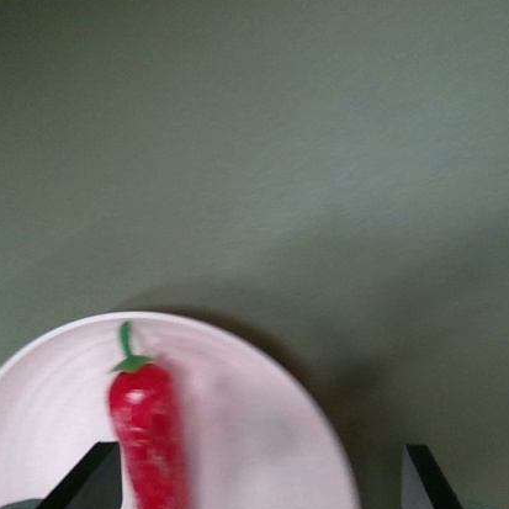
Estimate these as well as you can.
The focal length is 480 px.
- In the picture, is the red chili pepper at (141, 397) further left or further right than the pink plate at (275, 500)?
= left
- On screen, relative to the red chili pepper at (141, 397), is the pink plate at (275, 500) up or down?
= down
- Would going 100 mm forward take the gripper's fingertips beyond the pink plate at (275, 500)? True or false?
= true
